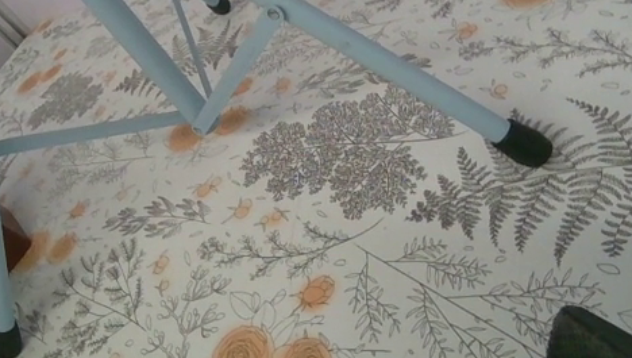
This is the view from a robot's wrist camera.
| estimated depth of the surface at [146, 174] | 0.470 metres |
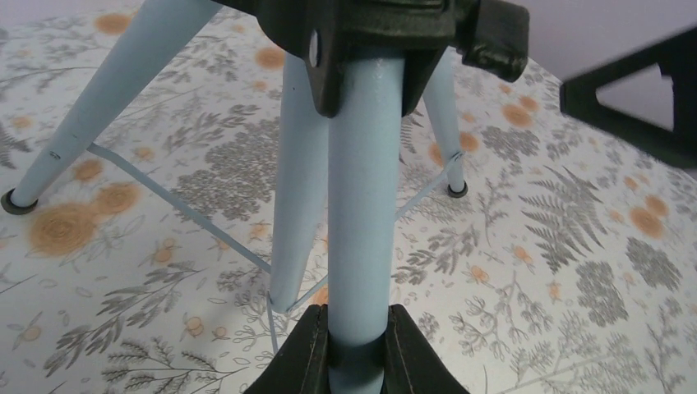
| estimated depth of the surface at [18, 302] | 0.239 metres |
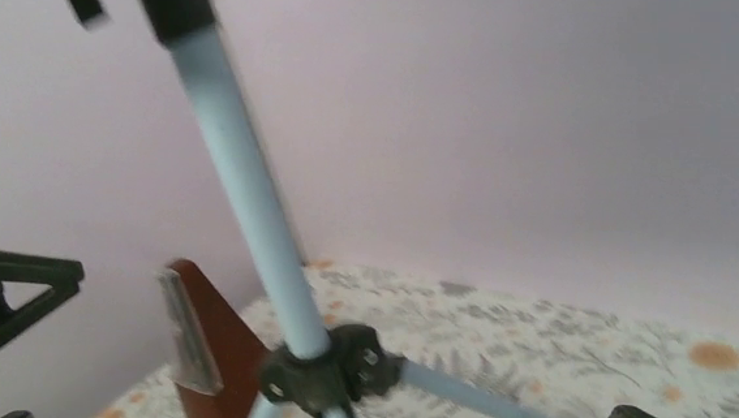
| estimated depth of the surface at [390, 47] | 0.678 metres |
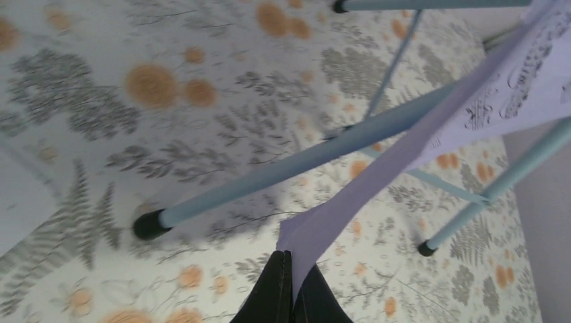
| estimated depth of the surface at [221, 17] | 0.306 metres |
